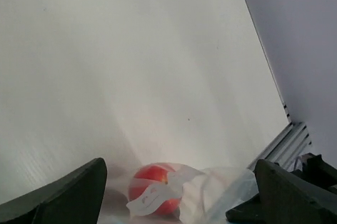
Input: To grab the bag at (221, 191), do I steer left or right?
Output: right
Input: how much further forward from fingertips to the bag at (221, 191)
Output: 6.6 centimetres
